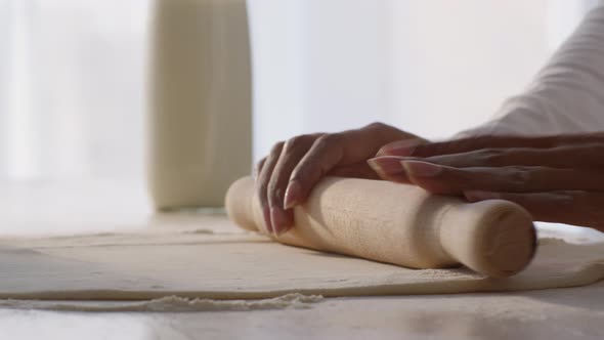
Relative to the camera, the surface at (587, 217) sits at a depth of 37.5 inches.
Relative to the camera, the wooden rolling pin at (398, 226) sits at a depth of 37.7 inches.
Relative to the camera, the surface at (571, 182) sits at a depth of 38.1 inches.
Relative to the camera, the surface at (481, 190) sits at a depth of 36.9 inches.
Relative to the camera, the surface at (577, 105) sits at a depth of 52.1 inches.
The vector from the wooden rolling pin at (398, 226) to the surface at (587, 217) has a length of 5.2 inches.
